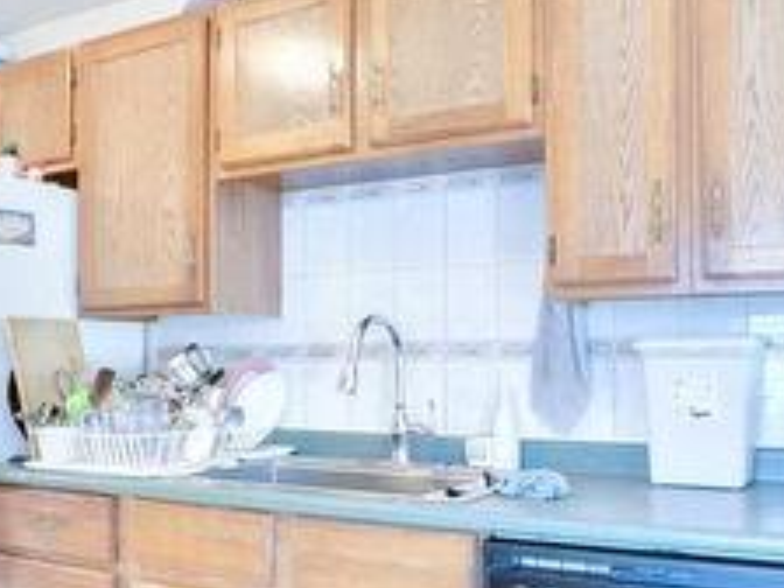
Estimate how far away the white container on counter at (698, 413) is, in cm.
166.9
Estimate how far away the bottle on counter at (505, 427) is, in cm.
190.5
